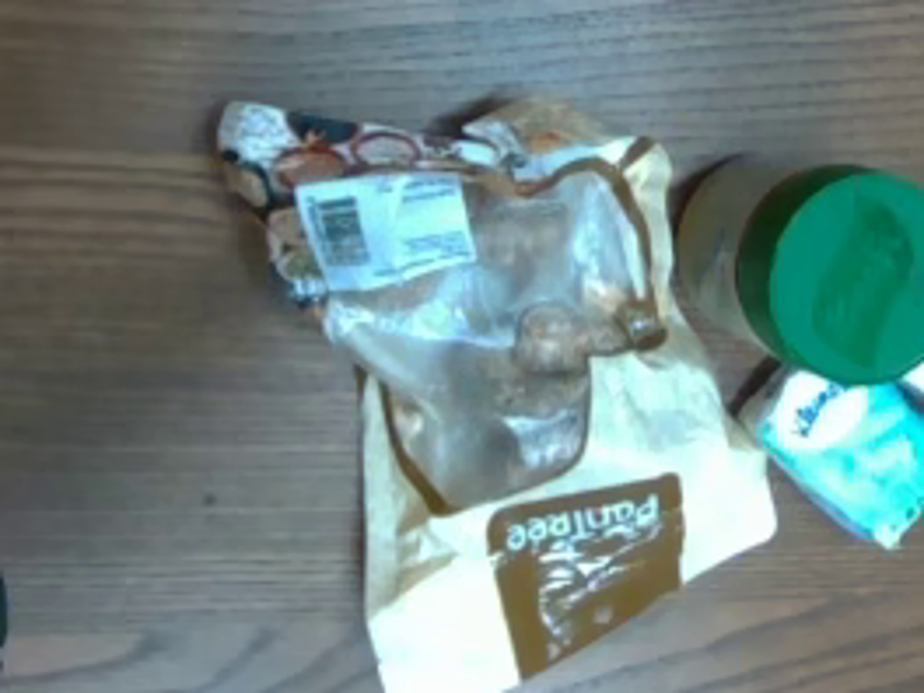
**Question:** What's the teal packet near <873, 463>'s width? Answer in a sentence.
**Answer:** That'd be about 4.9 centimeters.

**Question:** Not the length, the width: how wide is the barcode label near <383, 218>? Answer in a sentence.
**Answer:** I'd estimate 4.7 centimeters.

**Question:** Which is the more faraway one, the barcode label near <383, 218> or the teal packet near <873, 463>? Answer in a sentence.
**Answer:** The teal packet is further away.

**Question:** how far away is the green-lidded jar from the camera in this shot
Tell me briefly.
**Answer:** Estimated at 33.7 centimeters.

